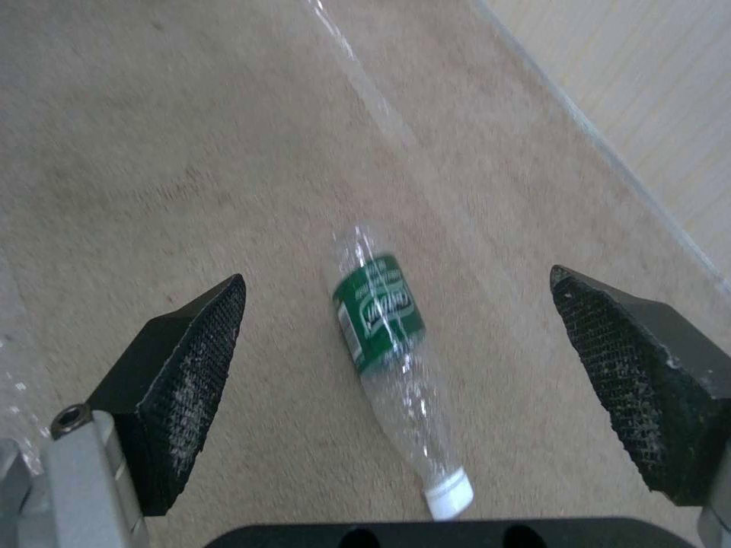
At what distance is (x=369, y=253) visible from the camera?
29.1cm

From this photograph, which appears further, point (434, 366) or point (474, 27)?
point (474, 27)

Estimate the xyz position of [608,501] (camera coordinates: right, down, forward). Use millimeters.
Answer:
(203, 144, 311)

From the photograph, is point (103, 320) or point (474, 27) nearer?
point (103, 320)

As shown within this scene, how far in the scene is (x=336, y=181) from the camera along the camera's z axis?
35.8cm

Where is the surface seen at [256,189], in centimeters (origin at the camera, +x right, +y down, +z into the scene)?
(-9.6, -5.5, 31.9)

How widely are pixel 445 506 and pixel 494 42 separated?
0.624 m

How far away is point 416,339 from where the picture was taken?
0.265m

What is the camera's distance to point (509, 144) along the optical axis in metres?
0.521

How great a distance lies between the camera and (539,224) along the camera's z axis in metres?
0.457

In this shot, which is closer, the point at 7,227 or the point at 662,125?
the point at 7,227

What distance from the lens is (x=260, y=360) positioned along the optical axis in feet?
0.834

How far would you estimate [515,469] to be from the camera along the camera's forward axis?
29.1cm

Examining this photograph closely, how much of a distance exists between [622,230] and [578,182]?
3.15 inches

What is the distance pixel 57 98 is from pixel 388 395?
0.309 metres

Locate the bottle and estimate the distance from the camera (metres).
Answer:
(385, 327), 0.261 metres

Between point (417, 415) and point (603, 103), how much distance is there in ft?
2.088

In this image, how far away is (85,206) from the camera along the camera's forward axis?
0.256m
